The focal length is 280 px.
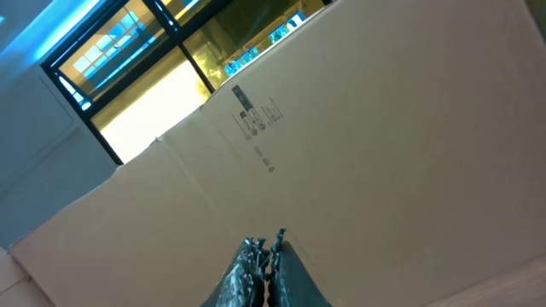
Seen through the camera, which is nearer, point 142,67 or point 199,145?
point 199,145

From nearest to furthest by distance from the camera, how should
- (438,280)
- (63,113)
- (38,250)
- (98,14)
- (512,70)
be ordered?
(512,70)
(438,280)
(38,250)
(98,14)
(63,113)

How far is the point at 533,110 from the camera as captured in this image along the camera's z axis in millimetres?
583

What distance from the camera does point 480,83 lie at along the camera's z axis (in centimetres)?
58.6

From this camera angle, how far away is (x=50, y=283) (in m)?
0.884

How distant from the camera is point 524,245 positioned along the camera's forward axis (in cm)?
64.1

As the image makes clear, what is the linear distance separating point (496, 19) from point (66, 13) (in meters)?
3.087

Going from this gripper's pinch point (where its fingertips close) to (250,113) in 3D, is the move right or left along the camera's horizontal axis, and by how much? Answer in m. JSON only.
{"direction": "left", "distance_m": 0.049}

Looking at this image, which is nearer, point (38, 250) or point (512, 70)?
point (512, 70)

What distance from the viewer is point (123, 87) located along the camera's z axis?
282.2 cm

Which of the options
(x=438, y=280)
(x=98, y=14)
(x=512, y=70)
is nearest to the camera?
(x=512, y=70)

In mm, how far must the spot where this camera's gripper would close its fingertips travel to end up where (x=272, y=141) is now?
592

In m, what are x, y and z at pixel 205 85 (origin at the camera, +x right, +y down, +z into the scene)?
(-0.644, -0.657, 2.730)

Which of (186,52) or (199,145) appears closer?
(199,145)

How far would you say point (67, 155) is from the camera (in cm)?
289.9

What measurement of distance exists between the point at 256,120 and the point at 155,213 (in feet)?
1.287

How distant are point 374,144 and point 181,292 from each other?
0.685m

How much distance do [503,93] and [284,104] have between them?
0.470 m

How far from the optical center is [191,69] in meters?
2.729

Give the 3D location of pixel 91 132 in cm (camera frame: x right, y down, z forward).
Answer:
(-184.2, -20.3, 283.3)

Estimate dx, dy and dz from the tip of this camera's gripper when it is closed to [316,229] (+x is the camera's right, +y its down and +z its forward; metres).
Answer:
(0.117, 0.164, 0.616)

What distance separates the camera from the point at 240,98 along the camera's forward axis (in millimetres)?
675

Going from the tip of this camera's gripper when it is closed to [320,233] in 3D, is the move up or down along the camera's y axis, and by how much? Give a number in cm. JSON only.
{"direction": "down", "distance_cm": 17.3}

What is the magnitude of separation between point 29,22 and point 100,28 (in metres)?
0.538

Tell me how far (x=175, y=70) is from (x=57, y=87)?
1.230 m

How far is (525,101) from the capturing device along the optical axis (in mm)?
582

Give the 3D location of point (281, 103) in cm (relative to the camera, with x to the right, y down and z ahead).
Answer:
(2.7, -11.6, 66.1)
